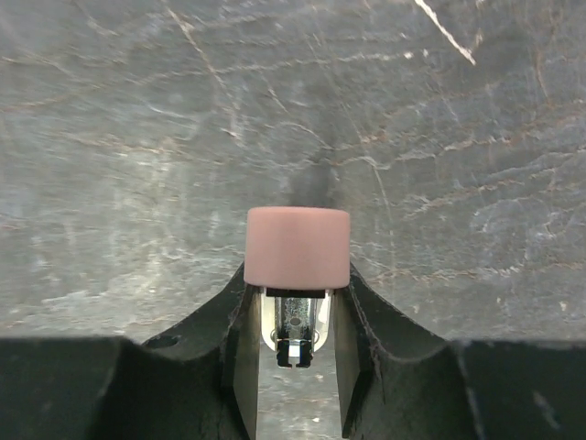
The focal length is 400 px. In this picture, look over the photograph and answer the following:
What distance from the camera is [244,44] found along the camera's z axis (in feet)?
0.517

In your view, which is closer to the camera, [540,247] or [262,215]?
[262,215]

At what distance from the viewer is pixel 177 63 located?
15.9cm

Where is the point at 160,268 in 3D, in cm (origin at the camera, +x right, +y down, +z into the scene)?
(-5.9, 2.1, 17.8)

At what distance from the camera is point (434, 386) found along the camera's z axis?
4.0 centimetres

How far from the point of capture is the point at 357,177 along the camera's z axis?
17.0 cm

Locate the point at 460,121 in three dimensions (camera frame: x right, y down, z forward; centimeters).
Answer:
(7.1, -4.2, 16.6)

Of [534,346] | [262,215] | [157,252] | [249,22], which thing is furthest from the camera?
[157,252]

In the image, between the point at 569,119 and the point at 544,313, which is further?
the point at 544,313

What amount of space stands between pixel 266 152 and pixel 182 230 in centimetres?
5.0

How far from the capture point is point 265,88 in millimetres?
162

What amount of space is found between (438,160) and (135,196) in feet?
0.430

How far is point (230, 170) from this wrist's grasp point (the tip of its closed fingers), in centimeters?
5.2

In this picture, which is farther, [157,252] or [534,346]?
[157,252]

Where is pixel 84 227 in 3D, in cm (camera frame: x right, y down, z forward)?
(-9.0, 0.3, 17.3)

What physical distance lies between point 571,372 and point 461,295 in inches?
6.46

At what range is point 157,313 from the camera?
18.3cm

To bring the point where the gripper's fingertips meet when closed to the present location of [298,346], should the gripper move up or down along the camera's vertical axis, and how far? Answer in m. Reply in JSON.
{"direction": "down", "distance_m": 0.020}

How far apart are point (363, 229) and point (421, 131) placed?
4.9 cm

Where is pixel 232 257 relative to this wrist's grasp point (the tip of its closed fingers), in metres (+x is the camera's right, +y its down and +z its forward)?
(-0.030, -0.001, 0.028)

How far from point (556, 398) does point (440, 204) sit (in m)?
0.152

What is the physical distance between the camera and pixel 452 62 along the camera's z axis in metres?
0.160

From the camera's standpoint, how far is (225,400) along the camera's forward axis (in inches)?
2.50

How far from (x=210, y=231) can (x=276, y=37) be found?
85 millimetres

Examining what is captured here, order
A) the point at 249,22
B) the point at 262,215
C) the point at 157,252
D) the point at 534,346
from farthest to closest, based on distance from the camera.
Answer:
the point at 157,252 > the point at 249,22 > the point at 262,215 > the point at 534,346

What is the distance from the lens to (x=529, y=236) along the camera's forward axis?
17.8 cm

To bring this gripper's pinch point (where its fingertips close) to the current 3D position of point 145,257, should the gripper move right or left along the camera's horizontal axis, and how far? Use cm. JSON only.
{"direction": "left", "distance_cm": 6.8}
